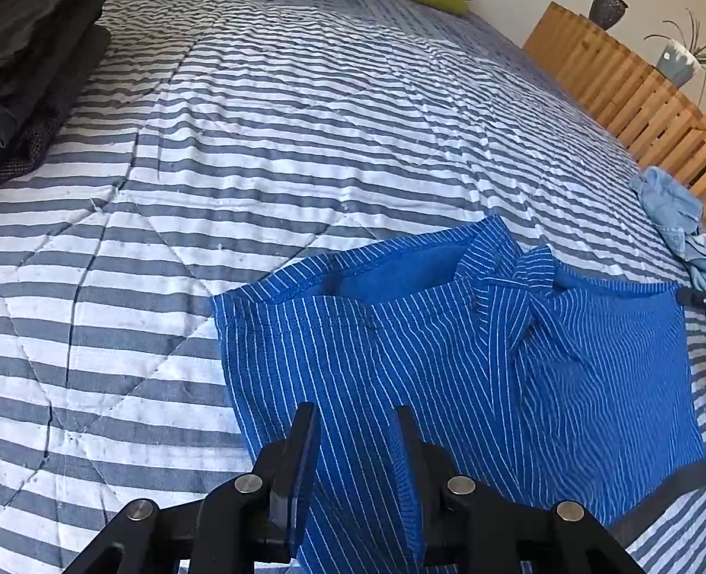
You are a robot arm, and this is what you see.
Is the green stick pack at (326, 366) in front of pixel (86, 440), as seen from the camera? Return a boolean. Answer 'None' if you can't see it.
None
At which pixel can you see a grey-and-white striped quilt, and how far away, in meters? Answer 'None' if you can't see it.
(174, 180), 0.214 m
